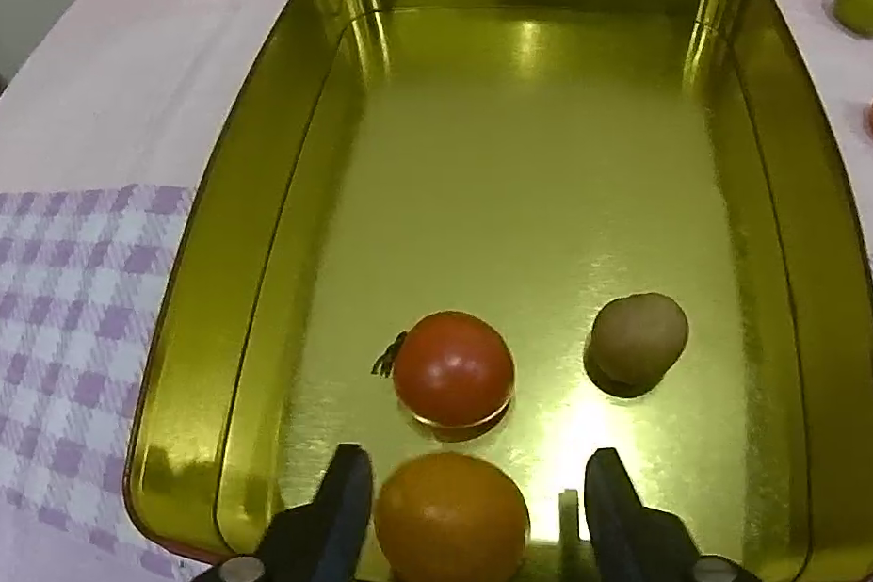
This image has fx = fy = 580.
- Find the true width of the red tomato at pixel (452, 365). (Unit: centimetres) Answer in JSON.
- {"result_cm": 3.0}
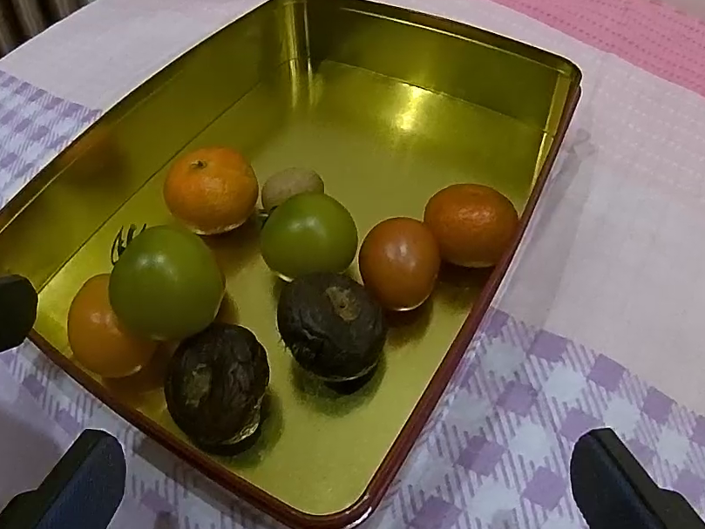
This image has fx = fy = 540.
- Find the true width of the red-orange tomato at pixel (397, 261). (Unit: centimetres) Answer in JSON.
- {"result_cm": 2.9}
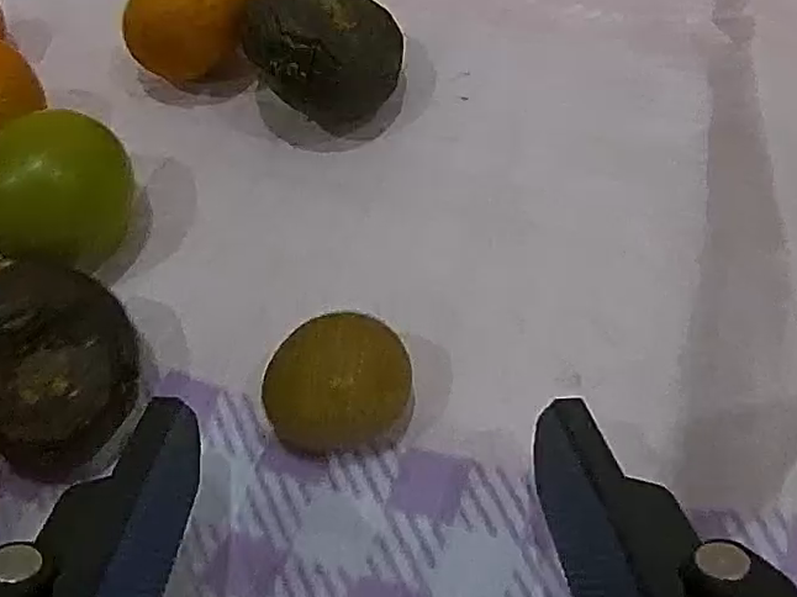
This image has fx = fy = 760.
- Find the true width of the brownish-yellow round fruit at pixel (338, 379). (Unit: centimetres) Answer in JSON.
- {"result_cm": 2.7}
